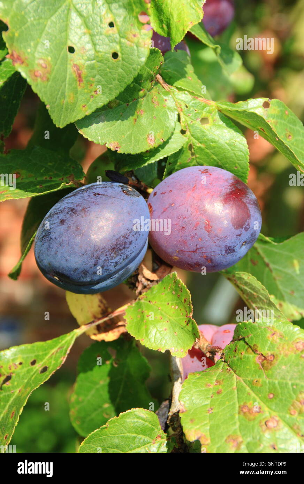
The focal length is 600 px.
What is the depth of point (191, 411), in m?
0.210
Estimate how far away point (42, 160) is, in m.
0.240
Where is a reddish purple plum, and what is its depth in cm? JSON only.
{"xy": [203, 219], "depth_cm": 22.1}
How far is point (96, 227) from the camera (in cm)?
21.0
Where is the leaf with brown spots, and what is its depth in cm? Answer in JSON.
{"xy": [134, 115], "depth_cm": 21.8}
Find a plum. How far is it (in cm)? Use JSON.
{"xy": [92, 237], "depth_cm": 21.0}
